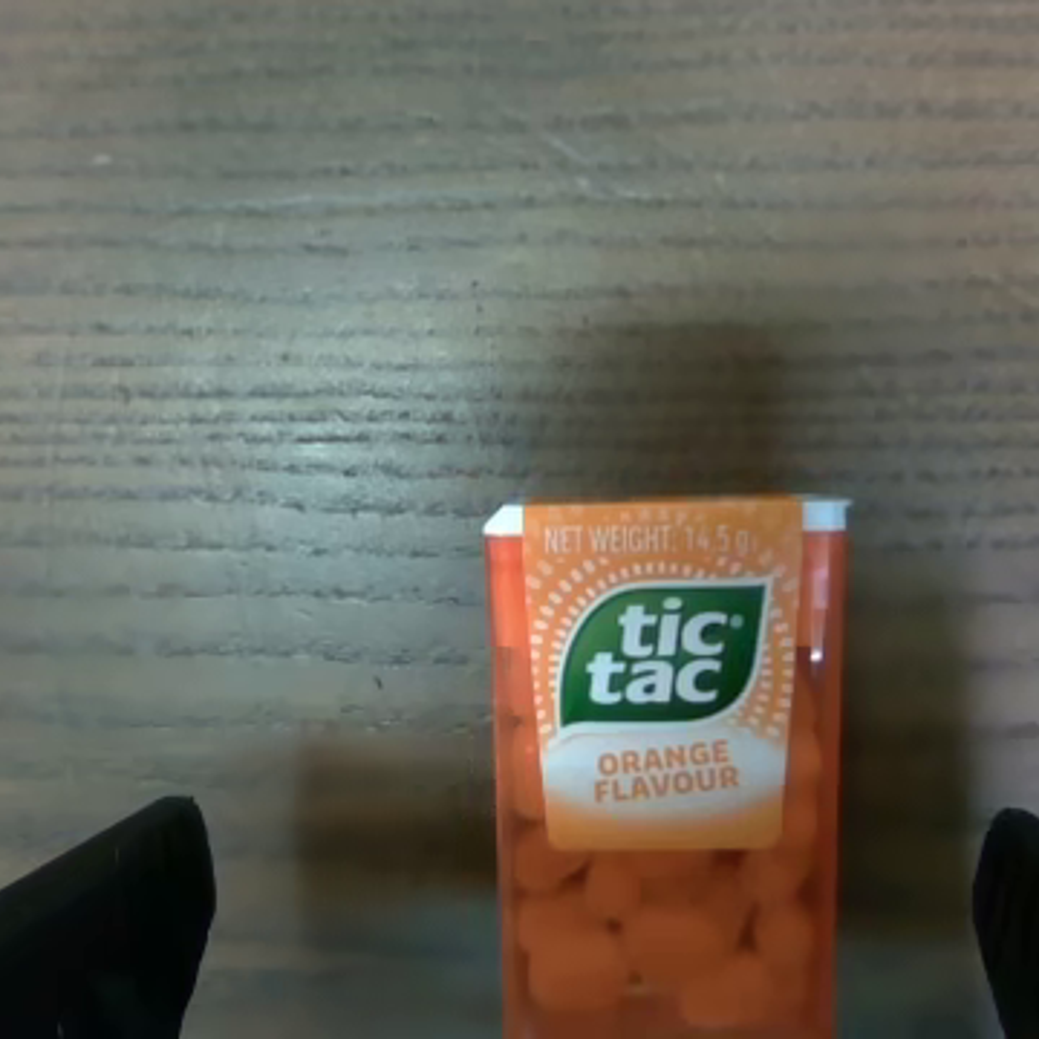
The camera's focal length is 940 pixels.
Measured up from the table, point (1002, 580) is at 0.0 centimetres.
